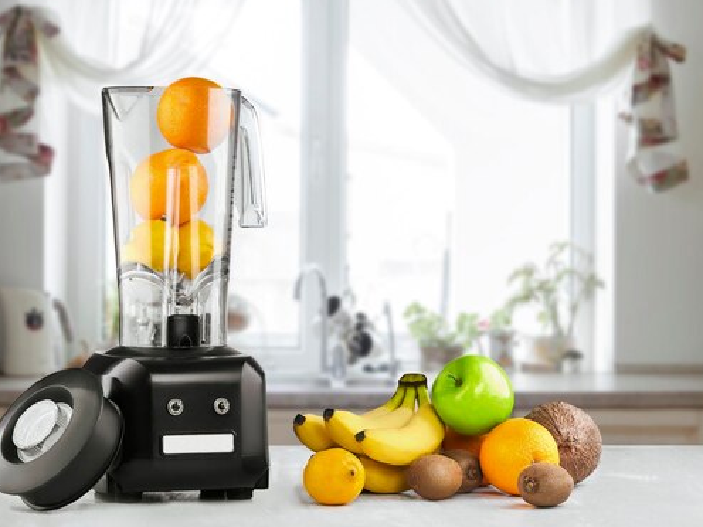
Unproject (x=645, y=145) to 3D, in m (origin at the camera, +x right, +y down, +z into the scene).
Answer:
(0.91, -0.36, 3.67)

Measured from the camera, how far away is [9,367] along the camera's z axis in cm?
362

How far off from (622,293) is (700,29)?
0.89 m

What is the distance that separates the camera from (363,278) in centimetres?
398

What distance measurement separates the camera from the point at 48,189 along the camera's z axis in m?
3.79

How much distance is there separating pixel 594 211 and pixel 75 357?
178 centimetres

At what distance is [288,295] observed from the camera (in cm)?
397

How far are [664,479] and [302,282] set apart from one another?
2511 mm

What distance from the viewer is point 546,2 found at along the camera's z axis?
12.4ft

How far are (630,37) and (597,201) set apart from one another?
585mm

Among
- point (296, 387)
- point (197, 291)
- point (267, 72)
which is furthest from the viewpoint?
point (267, 72)

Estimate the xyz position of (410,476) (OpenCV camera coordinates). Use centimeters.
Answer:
(7, 24, 134)

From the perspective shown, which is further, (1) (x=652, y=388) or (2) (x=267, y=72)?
(2) (x=267, y=72)

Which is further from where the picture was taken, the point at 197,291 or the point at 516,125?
the point at 516,125

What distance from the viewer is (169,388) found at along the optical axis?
4.23 feet

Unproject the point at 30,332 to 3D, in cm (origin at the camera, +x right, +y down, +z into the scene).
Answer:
(-98, 21, 362)

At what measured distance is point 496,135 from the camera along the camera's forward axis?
159 inches

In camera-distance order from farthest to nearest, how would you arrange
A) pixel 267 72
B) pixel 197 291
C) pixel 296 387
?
pixel 267 72 > pixel 296 387 > pixel 197 291

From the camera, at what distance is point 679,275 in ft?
12.6

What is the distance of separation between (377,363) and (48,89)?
1336mm

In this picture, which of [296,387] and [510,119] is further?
[510,119]

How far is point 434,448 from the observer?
4.53 feet

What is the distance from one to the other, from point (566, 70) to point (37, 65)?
1.65 meters
